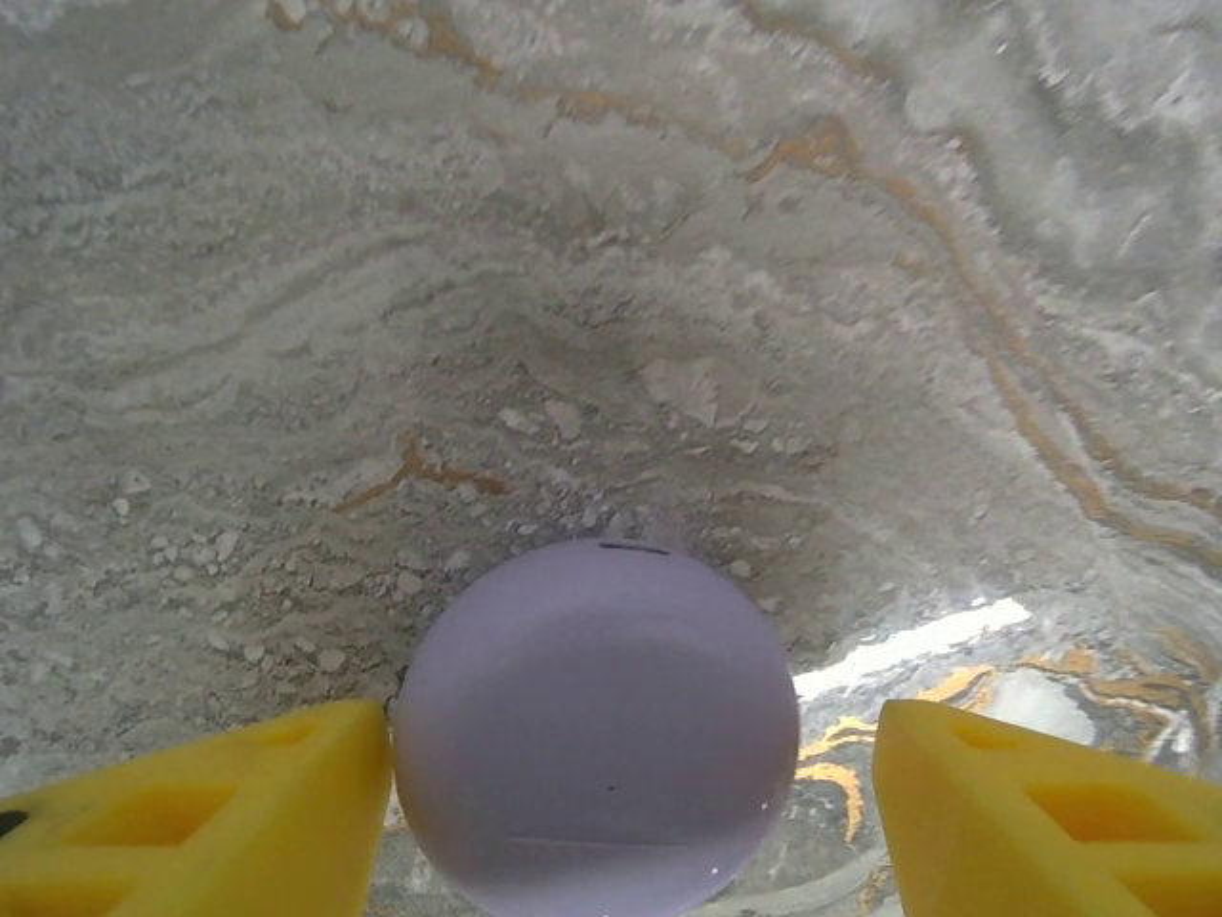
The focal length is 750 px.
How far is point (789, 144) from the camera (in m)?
0.091
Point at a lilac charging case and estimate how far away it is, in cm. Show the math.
Position in the image: (596, 711)
Opposite edges: (394, 728), (799, 728)
Size in pixels = 799 - 394 = 405 px
Physical size ≈ 4.6 cm
Distance = focal length × physical size / size in pixels = 750 × 4.6 / 405 = 8.5 cm
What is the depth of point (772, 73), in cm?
8.9
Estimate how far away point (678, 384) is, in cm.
9.6
